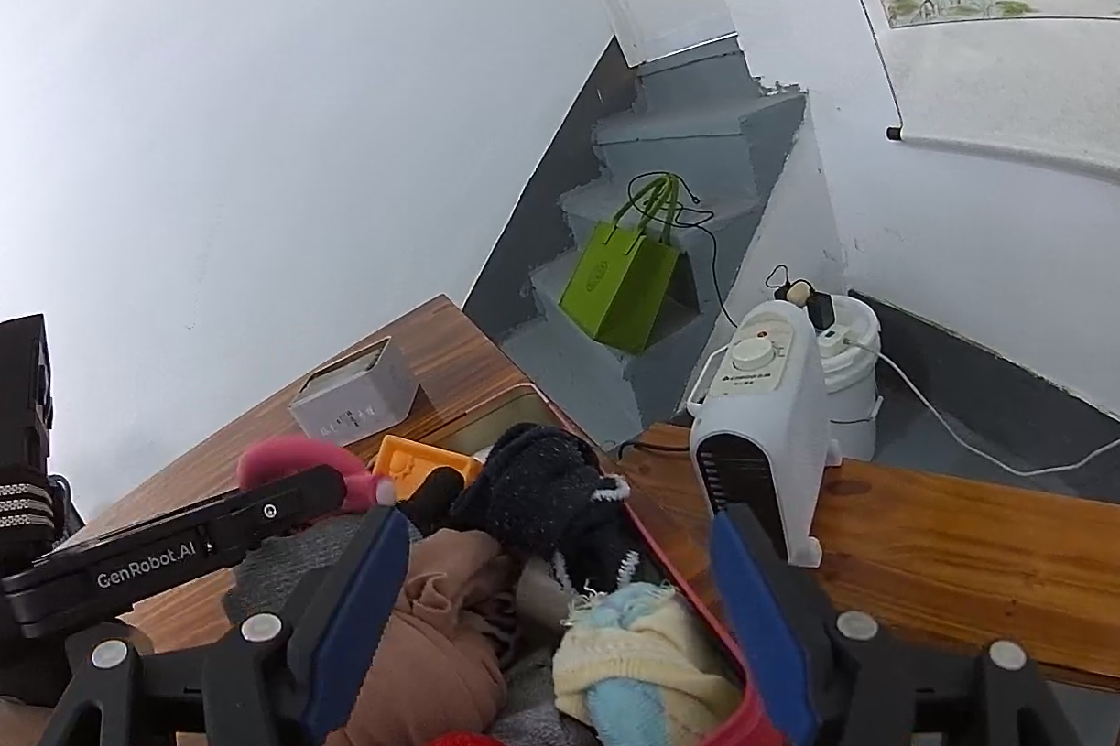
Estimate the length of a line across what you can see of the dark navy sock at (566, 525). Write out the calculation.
Real span: about 4.3 cm
Endpoints: (546, 564), (600, 463)
Apparent span = sqrt((600 - 546)^2 + (564 - 463)^2) = 115 px
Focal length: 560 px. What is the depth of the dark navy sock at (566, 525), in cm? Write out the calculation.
Distance from the camera = focal length * real span / apparent span = 560 * 4.3 / 115 = 20.9 cm
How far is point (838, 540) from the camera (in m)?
0.54
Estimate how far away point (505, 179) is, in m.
1.89
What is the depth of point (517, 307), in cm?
206.6
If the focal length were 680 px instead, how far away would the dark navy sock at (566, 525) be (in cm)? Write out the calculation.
Distance from the camera = focal length * real span / apparent span = 680 * 4.3 / 115 = 25.4 cm
